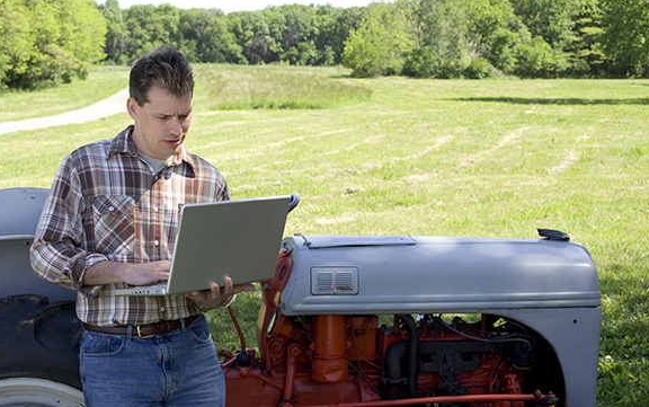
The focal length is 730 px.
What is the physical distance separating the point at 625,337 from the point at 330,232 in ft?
12.3

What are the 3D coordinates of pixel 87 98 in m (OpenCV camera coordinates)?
(-11.55, -5.10, 35.04)

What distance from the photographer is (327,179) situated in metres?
11.8

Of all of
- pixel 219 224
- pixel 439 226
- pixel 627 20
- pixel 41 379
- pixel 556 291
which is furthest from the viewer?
pixel 627 20

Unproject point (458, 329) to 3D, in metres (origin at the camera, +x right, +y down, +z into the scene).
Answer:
(0.59, 0.55, 3.24)

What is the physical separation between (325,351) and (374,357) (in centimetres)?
26

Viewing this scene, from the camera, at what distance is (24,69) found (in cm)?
3974

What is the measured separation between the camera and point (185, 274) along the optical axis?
2.16 metres

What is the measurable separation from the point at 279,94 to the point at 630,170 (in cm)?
2014

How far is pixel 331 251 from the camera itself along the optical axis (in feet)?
9.87

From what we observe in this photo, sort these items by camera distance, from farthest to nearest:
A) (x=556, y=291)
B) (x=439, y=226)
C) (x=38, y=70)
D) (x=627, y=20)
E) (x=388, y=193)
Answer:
(x=38, y=70) > (x=627, y=20) > (x=388, y=193) > (x=439, y=226) > (x=556, y=291)

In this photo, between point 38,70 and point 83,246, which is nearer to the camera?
point 83,246

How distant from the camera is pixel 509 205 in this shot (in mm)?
9709

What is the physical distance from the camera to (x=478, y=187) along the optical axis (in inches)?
436

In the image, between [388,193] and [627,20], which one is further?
[627,20]

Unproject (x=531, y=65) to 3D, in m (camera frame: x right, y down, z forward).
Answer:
(18.22, -12.14, 65.30)

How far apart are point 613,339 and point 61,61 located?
43.4 m

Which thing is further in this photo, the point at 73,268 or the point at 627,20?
the point at 627,20

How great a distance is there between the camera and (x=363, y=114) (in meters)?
25.3

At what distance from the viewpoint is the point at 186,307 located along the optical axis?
2.43 metres

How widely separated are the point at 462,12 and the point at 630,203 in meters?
63.6

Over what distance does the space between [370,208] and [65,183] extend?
7496 millimetres

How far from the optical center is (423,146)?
1632cm
